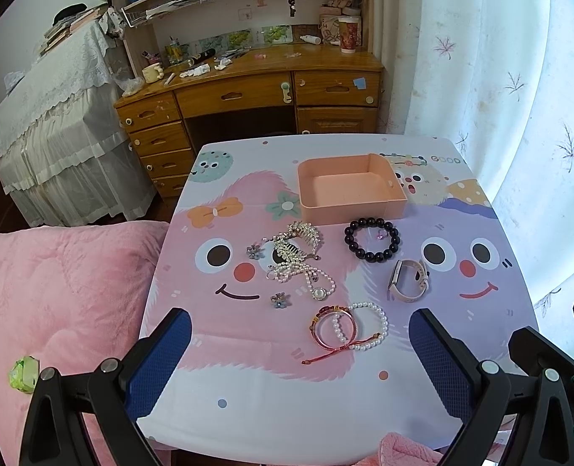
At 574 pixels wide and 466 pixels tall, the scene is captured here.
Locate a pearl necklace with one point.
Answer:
(287, 270)

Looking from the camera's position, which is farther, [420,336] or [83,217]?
[83,217]

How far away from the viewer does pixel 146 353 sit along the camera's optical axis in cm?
7.4

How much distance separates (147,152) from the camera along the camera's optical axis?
1131 millimetres

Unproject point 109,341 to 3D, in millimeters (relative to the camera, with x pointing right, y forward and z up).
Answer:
(-432, 477, -259)

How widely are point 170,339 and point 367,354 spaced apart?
0.936 feet

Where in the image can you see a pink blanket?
(46, 289)

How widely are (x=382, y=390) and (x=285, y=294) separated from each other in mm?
194

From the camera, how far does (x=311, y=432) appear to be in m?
0.25

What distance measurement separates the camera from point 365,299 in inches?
13.70

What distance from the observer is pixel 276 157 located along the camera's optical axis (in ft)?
1.85

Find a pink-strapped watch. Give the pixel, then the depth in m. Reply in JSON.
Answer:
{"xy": [408, 281], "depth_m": 0.356}

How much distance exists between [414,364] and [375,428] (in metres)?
0.10

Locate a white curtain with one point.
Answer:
[530,100]

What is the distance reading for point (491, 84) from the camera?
32.2cm

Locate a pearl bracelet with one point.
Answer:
(352, 327)

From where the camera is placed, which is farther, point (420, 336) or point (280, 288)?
point (280, 288)

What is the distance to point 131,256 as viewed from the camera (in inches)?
24.05

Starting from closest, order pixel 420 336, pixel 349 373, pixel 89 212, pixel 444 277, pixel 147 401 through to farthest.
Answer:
pixel 147 401
pixel 420 336
pixel 349 373
pixel 444 277
pixel 89 212

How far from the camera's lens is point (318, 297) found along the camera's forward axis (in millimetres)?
355

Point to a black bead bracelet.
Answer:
(373, 241)

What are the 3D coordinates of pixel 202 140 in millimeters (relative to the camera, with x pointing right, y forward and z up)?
(-424, 1190, 461)

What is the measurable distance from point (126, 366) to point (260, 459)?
0.29 m
